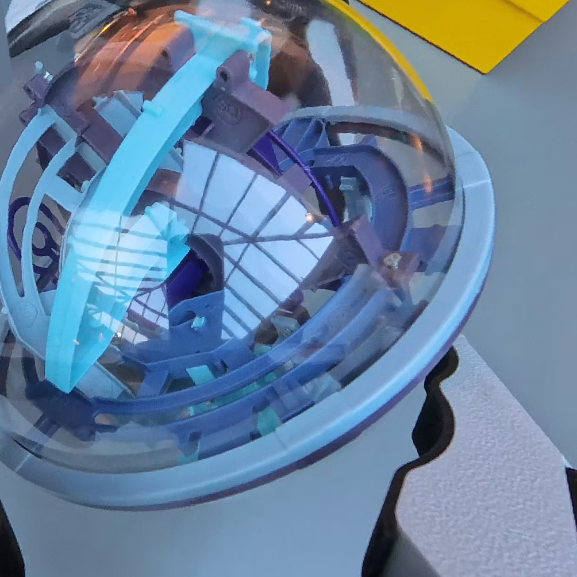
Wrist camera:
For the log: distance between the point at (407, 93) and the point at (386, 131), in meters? 0.012 meters
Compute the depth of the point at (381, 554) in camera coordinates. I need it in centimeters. 7.3 centimeters, roughly.
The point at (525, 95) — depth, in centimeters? Looks like 45.8 centimeters.
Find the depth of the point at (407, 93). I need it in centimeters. It's roughly 12.3 centimeters from the lens.
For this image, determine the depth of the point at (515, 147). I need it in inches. It's 16.6 inches away.
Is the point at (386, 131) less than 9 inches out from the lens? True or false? True.
